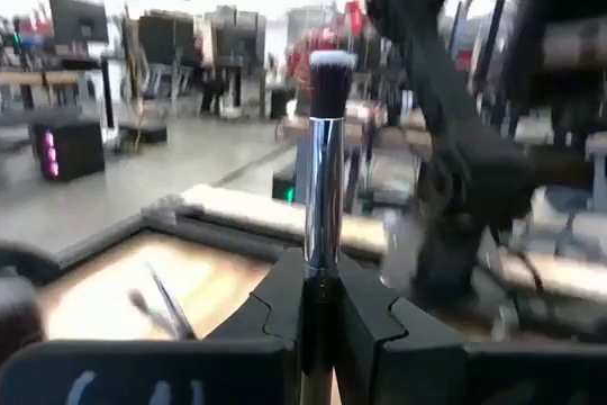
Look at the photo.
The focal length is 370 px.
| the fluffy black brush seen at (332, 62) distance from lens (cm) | 7.1 |
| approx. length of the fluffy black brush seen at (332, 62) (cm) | 1.3 |
